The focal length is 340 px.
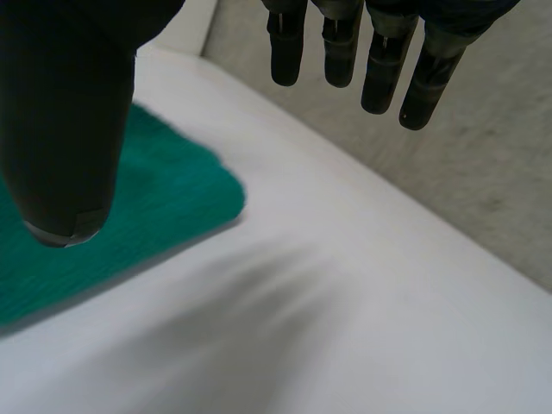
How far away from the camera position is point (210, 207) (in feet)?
0.92

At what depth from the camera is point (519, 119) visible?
1.780ft

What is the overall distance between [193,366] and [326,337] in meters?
0.10

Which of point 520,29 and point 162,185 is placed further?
point 520,29

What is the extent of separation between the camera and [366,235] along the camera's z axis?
16.61 inches

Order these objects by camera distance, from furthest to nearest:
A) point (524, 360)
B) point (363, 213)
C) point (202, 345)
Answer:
point (363, 213) > point (524, 360) > point (202, 345)

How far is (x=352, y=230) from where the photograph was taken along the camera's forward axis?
0.41m

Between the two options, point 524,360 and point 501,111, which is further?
point 501,111

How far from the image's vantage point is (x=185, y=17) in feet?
2.68

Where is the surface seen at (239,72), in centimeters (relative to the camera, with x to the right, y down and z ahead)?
(-8.6, -33.8, 86.6)

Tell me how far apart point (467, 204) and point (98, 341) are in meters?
0.62

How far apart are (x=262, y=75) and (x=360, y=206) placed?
483mm

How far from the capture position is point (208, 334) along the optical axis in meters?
0.21

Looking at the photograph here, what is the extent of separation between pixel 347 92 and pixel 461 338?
52.8 cm

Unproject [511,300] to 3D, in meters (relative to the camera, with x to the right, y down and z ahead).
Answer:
(0.320, 0.130, 0.452)

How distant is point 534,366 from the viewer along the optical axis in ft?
1.11

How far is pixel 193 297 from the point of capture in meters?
0.23

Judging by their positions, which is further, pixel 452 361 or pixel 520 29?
pixel 520 29

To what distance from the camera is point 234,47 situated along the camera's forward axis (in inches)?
33.98

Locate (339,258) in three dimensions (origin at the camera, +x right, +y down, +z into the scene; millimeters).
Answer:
(68, 55, 348)

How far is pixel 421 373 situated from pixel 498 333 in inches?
6.53

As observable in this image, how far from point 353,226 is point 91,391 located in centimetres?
32.9

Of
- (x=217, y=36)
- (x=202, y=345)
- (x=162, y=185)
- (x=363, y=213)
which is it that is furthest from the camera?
(x=217, y=36)
